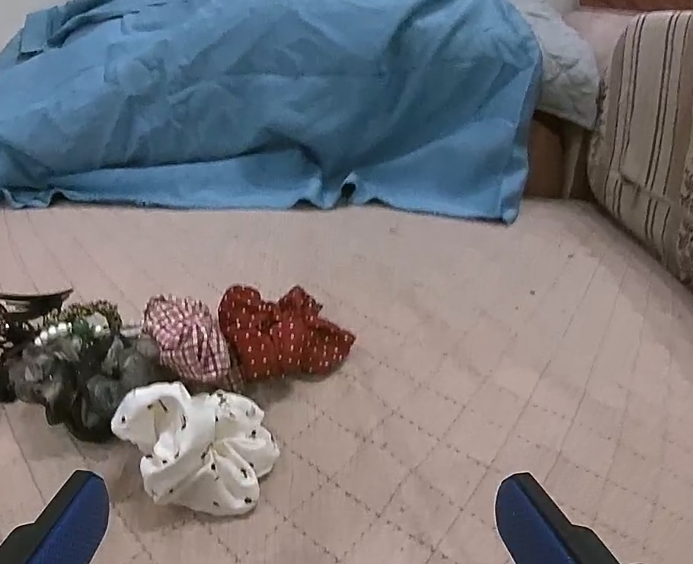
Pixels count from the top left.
How much is the distance from pixel (292, 270) to pixel (214, 176) in millimeters?
Answer:
236 mm
How much is the distance from pixel (262, 379) to pixel (308, 408) in millimeters?
Answer:
34 mm
How much is the distance from pixel (65, 24) to pixel (562, 453) in millimeters?
Answer:
1046 mm
Where along the depth axis is pixel (308, 408), counting from the camera in millimeters?
Answer:
277 mm
What's the camera depth reading for pixel (562, 453) in millimeters?
Answer:
247 mm
